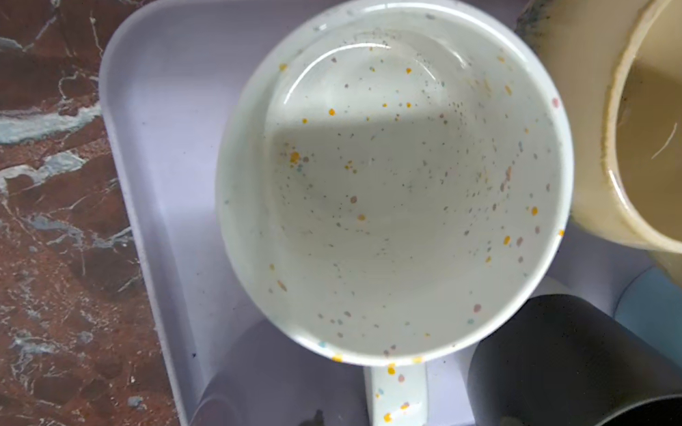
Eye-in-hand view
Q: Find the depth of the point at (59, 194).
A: 21 cm
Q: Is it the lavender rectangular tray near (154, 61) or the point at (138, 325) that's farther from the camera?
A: The point at (138, 325)
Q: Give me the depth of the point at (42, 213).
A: 21 cm
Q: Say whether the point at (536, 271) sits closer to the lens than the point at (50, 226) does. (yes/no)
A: Yes
